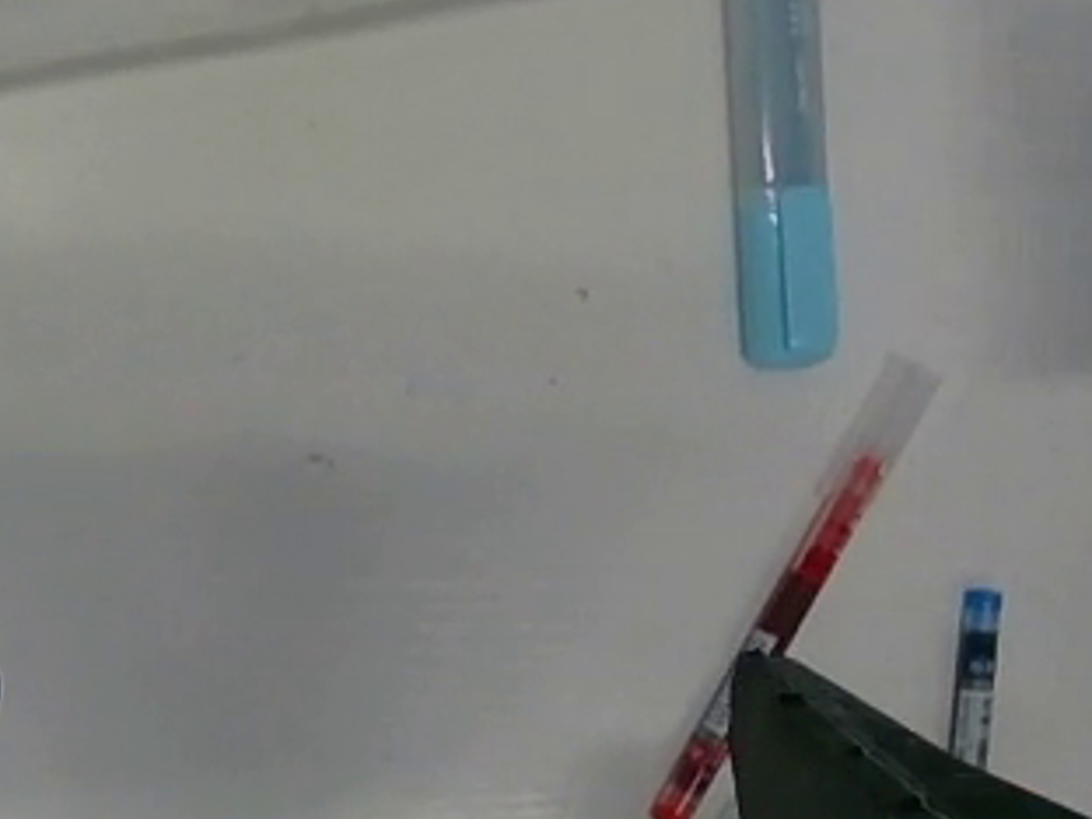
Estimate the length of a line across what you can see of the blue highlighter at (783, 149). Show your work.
Real size ≈ 2.2 cm
Endpoints: (732, 152), (823, 147)
Size in the image = sqrt((823 - 732)^2 + (152 - 147)^2) = 91 px
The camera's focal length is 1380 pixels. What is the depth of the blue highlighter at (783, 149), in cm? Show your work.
Depth = focal length * real size / size in the image = 1380 * 2.2 / 91 = 33.4 cm
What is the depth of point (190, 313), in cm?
30.7
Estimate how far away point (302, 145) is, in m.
0.31
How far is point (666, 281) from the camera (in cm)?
34.5
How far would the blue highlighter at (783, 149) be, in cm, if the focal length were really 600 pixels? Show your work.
Depth = focal length * real size / size in the image = 600 * 2.2 / 91 = 14.5 cm
